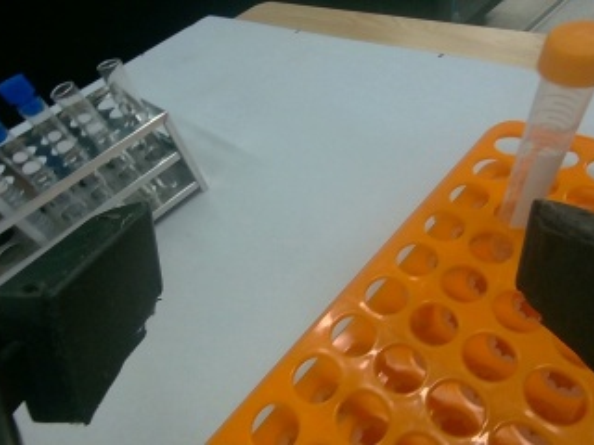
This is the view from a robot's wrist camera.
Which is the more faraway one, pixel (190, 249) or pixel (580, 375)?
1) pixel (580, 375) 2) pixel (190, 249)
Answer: 2)
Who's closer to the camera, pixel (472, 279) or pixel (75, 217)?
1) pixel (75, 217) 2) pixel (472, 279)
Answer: 2)
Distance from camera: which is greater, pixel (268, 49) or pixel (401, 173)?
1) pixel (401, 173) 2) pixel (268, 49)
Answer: 2)
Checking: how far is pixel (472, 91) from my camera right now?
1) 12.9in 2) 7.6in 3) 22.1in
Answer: 1)
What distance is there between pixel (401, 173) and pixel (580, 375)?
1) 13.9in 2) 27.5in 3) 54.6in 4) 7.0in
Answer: 4)
